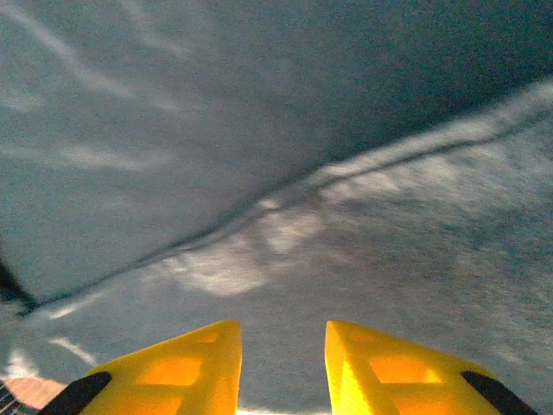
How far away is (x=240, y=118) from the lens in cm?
11.5

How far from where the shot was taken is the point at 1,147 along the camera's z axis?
0.200 meters

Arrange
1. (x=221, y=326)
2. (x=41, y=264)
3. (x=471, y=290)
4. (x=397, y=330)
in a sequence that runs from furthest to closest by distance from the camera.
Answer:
(x=41, y=264) > (x=397, y=330) > (x=471, y=290) > (x=221, y=326)

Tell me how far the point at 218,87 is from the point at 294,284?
0.265 ft

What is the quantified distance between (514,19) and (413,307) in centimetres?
8.7

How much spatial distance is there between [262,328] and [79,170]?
0.403ft

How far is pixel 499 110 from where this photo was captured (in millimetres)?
80

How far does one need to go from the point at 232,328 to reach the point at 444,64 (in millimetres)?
83

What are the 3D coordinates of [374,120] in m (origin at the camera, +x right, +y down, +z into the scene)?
(0.027, -0.025, 0.095)

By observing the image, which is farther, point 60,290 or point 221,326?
point 60,290

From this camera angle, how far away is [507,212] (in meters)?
0.090

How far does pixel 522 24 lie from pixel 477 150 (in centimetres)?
2.8

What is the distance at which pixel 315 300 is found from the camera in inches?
5.42

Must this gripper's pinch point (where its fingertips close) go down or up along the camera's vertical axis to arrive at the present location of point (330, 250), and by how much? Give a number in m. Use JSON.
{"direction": "up", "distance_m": 0.020}

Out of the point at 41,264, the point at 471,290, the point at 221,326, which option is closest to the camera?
the point at 221,326

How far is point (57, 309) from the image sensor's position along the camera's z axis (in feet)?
0.920

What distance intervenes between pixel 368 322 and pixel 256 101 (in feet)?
0.298

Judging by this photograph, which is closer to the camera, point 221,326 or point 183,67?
point 221,326

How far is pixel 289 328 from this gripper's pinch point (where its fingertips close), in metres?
0.063

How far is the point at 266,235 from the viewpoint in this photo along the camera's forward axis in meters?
0.134

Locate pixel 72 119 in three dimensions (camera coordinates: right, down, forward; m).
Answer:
(-0.097, -0.043, 0.158)

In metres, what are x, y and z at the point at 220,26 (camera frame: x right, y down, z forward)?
(-0.018, -0.057, 0.103)

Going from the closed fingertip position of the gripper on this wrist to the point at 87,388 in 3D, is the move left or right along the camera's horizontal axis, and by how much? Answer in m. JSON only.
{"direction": "left", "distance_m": 0.035}

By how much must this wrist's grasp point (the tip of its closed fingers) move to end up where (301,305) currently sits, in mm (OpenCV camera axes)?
(8, 5, 50)

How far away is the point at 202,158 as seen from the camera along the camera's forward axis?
131 mm

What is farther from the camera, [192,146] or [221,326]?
[192,146]

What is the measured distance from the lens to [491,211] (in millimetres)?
91
